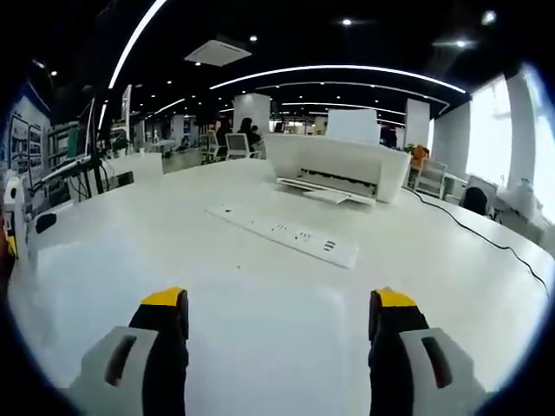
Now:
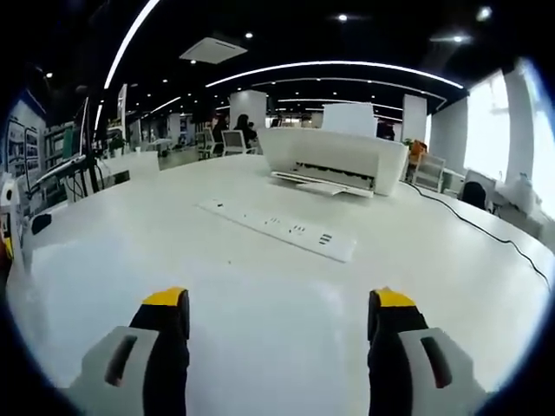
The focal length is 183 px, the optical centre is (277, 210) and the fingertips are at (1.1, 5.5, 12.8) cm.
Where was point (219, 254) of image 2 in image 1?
[225, 259]
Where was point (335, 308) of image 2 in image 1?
[337, 312]
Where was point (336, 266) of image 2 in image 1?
[339, 272]
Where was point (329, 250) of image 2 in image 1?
[333, 256]
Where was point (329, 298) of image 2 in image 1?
[333, 302]
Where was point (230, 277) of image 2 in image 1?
[234, 282]
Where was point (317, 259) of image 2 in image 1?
[321, 265]
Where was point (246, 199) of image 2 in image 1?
[253, 205]
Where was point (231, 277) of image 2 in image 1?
[236, 282]
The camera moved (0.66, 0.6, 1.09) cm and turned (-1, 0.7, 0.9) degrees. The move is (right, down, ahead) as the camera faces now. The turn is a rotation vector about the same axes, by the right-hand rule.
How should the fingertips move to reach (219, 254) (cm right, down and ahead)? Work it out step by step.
Same point in image 1: (225, 259)
Lens distortion: small
With the camera's turn undone = (225, 259) rotated by (1, -0.7, -0.9) degrees = (224, 257)
Disparity in x = 224 − 219 = 5 px, too small to triangulate
Depth ≈ 20.6 cm
Right of the camera ≈ -6.9 cm
Down from the camera ≈ 5.2 cm
Offset = (right, down, depth) − fingertips = (-6.9, 5.2, 20.6) − (1.1, 5.5, 12.8) = (-8.0, -0.3, 7.8) cm
Between the fingers? no
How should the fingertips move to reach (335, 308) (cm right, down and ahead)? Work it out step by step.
Same point in image 1: (337, 312)
Lens distortion: too large to triangulate
Depth ≈ 14.0 cm
Right of the camera ≈ 5.1 cm
Down from the camera ≈ 8.7 cm
Offset = (right, down, depth) − fingertips = (5.1, 8.7, 14.0) − (1.1, 5.5, 12.8) = (4.0, 3.2, 1.2) cm
Between the fingers? no
